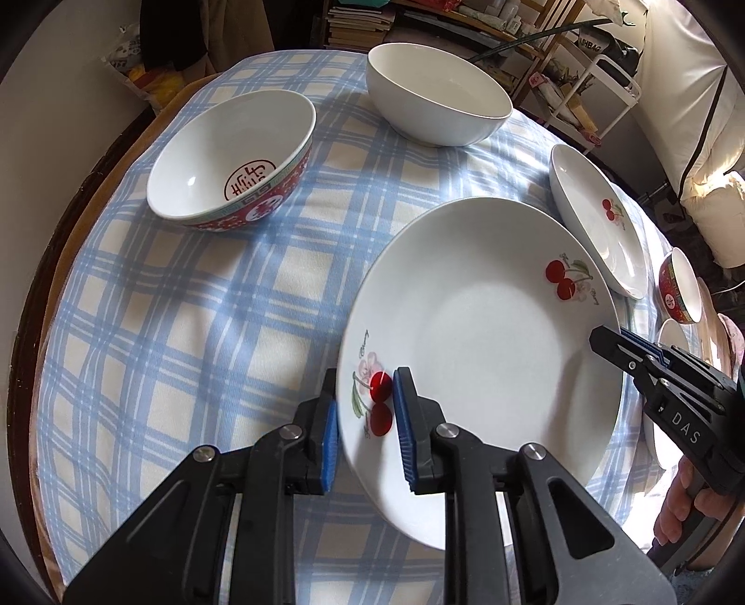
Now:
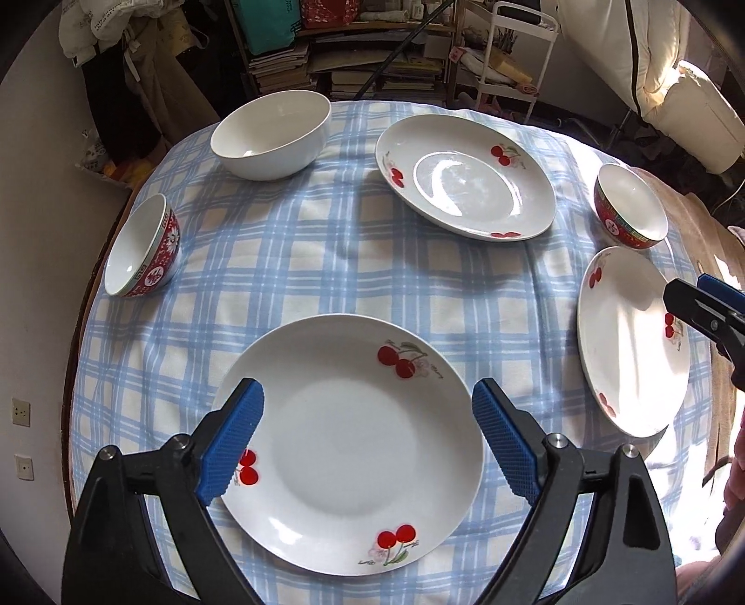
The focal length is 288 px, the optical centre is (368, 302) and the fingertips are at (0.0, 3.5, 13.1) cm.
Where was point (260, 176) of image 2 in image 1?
[412, 130]
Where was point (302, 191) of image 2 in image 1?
[464, 172]
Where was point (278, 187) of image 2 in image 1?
[431, 154]
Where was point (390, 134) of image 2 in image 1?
[556, 155]
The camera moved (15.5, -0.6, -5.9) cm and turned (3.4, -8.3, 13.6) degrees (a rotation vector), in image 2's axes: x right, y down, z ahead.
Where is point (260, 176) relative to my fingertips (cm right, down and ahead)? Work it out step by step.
Same point in image 1: (412, 130)
Lens distortion: too large to triangulate
Depth ~ 25.9 cm
Right of the camera ~ -11.0 cm
Down from the camera ~ -13.0 cm
Offset = (right, down, depth) - fingertips = (-11.0, -13.0, 25.9) - (0.0, 3.5, 13.1) = (-11.0, -16.5, 12.8) cm
Would closing now pinch that exact spot? no
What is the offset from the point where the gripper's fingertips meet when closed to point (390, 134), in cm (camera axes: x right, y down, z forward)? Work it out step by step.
Same point in image 1: (556, 155)
Lens distortion: too large to triangulate
Depth ~ 25.8 cm
Right of the camera ~ 2.2 cm
Down from the camera ~ -17.3 cm
Offset = (right, down, depth) - fingertips = (2.2, -17.3, 25.8) - (0.0, 3.5, 13.1) = (2.2, -20.8, 12.7) cm
Would closing now pinch that exact spot? no
